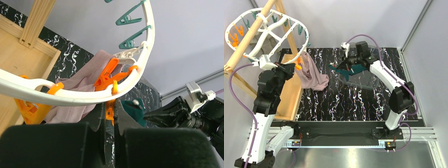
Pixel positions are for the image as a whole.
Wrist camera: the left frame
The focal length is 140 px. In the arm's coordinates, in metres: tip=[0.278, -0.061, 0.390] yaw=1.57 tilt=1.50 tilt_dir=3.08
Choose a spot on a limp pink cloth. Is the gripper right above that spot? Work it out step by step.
Limp pink cloth: at (87, 75)
Where the gripper would land: (110, 102)
Gap right in the picture ≈ 0.018 m (measured parallel to the ground, though from here the point appears left of the landing spot)
Gap up in the picture ≈ 0.112 m
Picture right, in the arm's axes = (cos(yaw), sin(yaw)) = (cos(1.57), sin(1.57)) = (0.001, 1.000)
Picture up, in the arm's axes = (-sin(yaw), cos(yaw)) = (-1.000, 0.001)
Move = gap right · picture right + gap up · picture up = 0.018 · (0.001, 1.000) + 0.112 · (-1.000, 0.001) = (-0.112, 0.018) m
Target = tip + move = (0.278, -0.061) + (-0.112, 0.018) = (0.166, -0.043) m
Distance to move = √((-0.112)² + 0.018²) = 0.113 m
Lined up (within 0.02 m)? 0.113 ≥ 0.02, so no
